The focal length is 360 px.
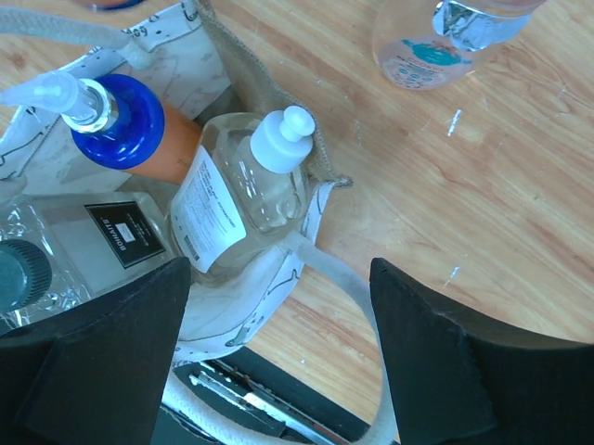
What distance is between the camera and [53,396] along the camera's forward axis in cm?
6.7

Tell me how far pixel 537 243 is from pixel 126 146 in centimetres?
36.8

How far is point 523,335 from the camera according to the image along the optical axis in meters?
0.073

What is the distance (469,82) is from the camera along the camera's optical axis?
0.335 metres

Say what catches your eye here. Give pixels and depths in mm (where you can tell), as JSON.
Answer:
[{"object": "white-capped clear bottle", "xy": [251, 185]}, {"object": "dark-capped bottle", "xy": [83, 232], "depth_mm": 220}]

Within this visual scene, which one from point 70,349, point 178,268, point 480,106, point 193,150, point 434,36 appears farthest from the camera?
point 480,106

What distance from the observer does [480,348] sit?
2.46 inches

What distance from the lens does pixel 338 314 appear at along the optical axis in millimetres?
358

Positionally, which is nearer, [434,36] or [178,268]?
[178,268]

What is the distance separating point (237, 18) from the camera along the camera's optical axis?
1.093ft

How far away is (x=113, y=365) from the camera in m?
0.089

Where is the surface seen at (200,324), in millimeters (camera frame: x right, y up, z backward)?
(-61, -68, -235)

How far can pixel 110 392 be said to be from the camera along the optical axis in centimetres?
8.7

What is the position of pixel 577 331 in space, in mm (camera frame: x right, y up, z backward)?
(282, -111, -356)

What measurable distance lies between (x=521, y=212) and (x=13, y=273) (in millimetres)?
396

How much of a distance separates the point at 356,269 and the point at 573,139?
0.783 feet

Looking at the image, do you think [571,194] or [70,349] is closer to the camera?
[70,349]

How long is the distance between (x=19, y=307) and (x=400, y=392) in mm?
183
